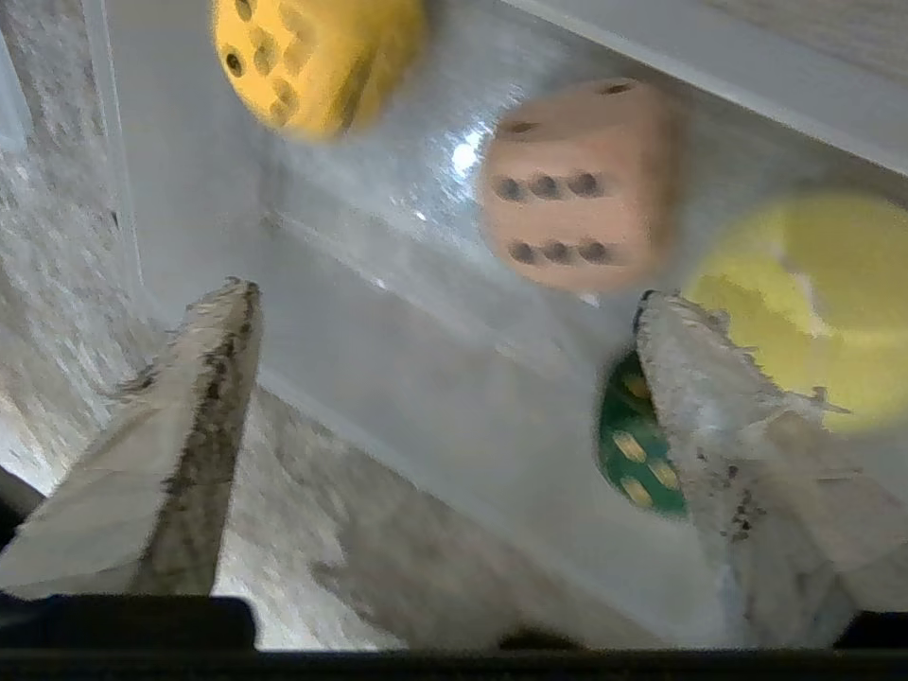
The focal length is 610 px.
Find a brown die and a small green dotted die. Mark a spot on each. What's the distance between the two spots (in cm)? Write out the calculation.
Brown die: pixel (577, 178), depth ≈ 17.8 cm
Small green dotted die: pixel (632, 443), depth ≈ 22.2 cm
Gap across the image ≈ 9.2 cm
Depth gap = 22.2 − 17.8 = 4.4 cm
Total distance = √(gap across the image² + depth gap²) = √(9.2² + 4.4²) = 10.2 cm
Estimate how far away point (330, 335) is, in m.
0.30
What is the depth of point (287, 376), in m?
0.28
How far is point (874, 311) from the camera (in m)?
0.15
